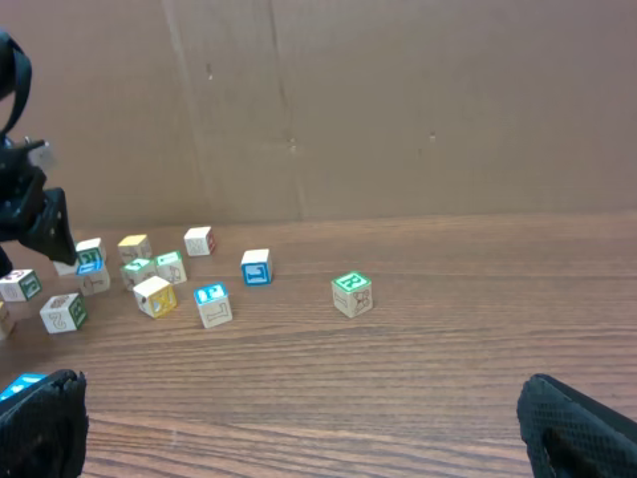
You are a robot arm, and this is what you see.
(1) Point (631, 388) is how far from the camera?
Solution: Roughly 309 millimetres.
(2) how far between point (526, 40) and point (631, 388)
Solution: Roughly 389 millimetres.
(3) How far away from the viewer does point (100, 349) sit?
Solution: Roughly 424 millimetres.
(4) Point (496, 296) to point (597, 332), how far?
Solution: Roughly 90 millimetres.
